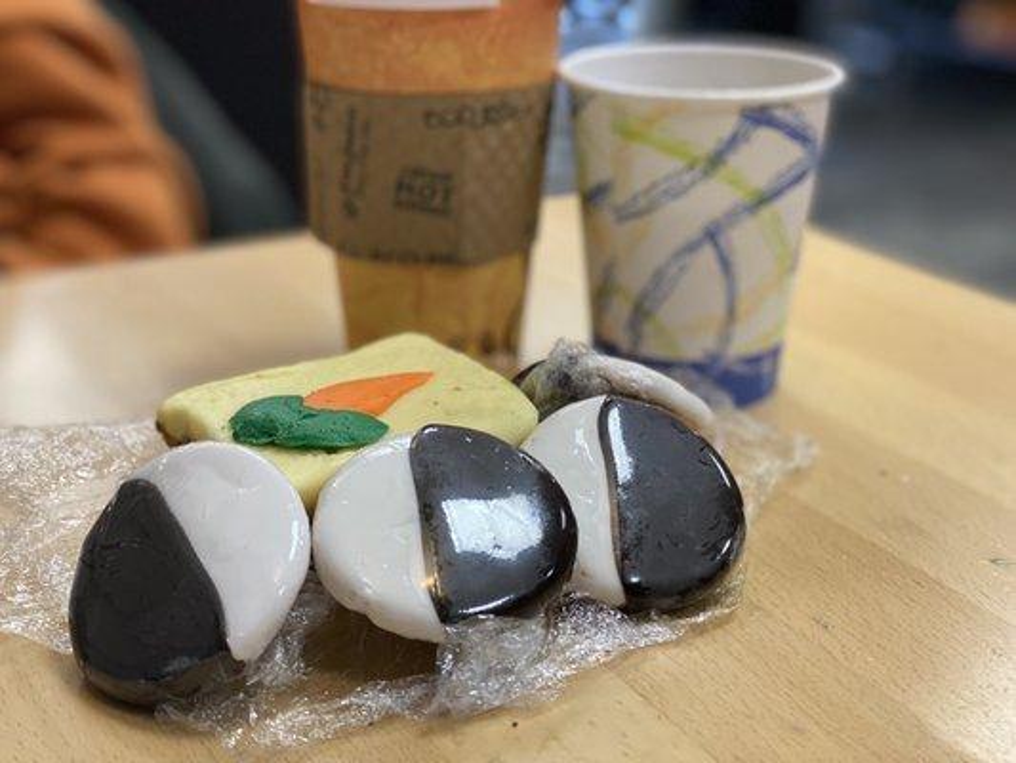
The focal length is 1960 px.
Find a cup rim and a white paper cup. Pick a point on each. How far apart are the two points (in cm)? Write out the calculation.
Cup rim: at (717, 96), depth ≈ 56.6 cm
White paper cup: at (698, 201), depth ≈ 58.1 cm
Gap across the image ≈ 2.9 cm
Depth gap = 58.1 - 56.6 = 1.5 cm
Total distance = √(gap across the image² + depth gap²) = √(2.9² + 1.5²) = 3.3 cm
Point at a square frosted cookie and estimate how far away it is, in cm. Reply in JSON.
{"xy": [347, 372], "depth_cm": 54.6}
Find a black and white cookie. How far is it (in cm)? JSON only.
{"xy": [443, 533], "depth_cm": 46.3}
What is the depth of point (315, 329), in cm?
69.6
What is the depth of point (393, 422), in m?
0.517
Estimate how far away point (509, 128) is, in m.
0.600
